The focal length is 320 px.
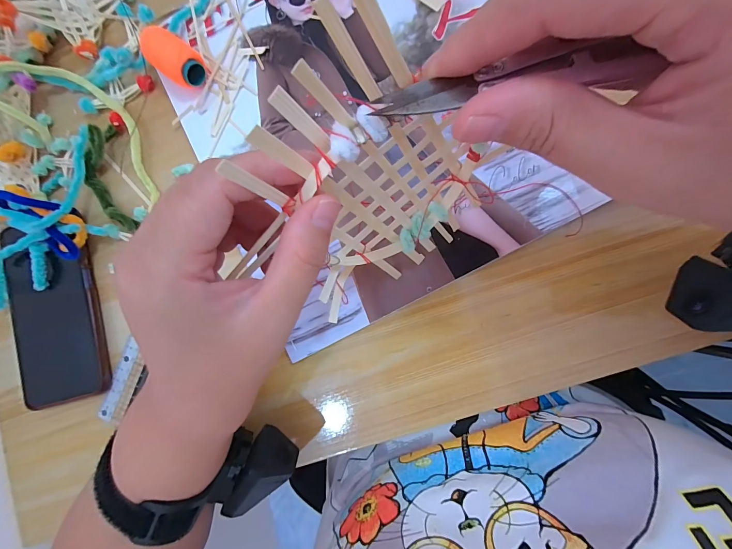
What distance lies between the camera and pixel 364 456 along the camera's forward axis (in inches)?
10.80

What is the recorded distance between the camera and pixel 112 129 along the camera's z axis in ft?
0.94

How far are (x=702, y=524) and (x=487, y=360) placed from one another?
123 millimetres

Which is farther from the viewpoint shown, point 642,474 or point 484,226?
point 484,226

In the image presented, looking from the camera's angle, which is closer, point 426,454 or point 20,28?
point 426,454

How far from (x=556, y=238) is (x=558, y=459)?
14.9 centimetres

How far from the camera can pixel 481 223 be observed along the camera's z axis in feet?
0.79

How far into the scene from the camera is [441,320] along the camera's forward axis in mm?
247

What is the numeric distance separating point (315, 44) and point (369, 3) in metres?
0.22

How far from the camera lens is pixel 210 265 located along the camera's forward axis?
11.8cm

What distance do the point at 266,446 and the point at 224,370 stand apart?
10.5 centimetres

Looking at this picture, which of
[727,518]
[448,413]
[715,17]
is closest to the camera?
[715,17]

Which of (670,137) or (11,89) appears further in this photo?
(11,89)

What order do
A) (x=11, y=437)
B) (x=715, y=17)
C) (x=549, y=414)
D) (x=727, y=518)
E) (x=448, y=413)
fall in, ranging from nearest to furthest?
1. (x=715, y=17)
2. (x=727, y=518)
3. (x=549, y=414)
4. (x=448, y=413)
5. (x=11, y=437)

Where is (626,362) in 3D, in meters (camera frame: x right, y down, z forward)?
(0.188, 0.064, 0.230)

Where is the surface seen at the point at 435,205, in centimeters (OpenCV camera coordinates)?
(4.3, -4.3, 20.0)

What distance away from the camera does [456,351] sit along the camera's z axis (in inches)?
9.64

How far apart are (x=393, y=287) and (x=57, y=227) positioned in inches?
11.10

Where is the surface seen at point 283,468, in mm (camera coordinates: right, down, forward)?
(-54, 127, 208)

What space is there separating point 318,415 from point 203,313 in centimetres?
17.3

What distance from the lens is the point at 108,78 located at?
11.33 inches

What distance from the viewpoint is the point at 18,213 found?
278mm

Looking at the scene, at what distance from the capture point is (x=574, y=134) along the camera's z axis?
92 millimetres
